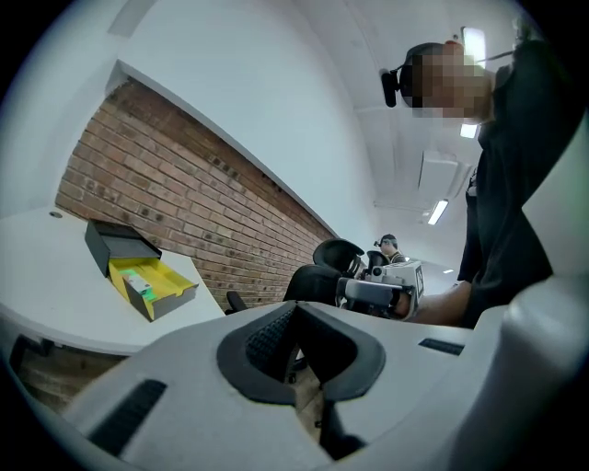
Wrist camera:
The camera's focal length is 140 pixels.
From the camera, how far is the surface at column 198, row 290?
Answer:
That's 43 cm.
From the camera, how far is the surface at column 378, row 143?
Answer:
That's 193 cm.
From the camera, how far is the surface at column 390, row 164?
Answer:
That's 221 cm.
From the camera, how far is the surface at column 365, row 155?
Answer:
That's 217 cm.
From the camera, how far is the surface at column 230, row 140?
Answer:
That's 63 cm.
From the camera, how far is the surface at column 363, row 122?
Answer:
That's 173 cm.
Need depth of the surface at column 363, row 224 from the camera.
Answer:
It's roughly 279 cm from the lens.
